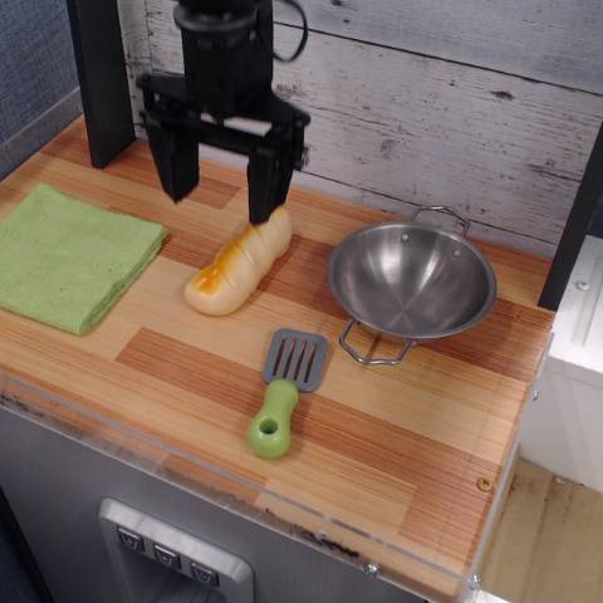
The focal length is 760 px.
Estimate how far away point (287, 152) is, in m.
0.392
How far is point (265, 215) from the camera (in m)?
0.416
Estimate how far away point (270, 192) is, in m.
0.404
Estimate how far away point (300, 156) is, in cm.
39.2
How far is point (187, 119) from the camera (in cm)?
41.7
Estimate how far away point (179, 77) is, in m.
0.416
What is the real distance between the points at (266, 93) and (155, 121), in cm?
6.3
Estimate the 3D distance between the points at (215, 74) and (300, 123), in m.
0.049
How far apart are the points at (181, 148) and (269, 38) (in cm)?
8.0
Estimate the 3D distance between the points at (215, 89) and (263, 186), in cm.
5.5
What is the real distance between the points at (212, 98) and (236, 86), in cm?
1.4
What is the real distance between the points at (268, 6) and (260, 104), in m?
0.048
